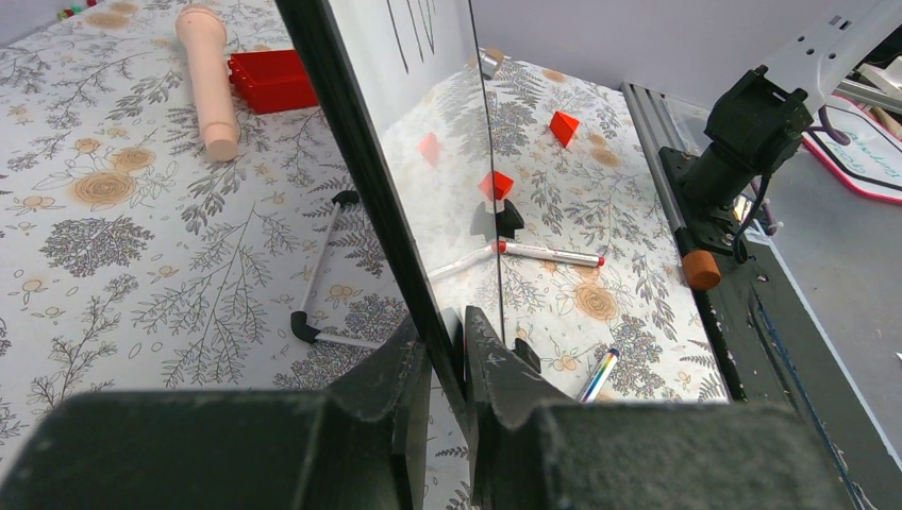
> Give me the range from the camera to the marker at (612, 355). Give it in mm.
359mm
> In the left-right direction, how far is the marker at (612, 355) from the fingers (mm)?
right 127mm
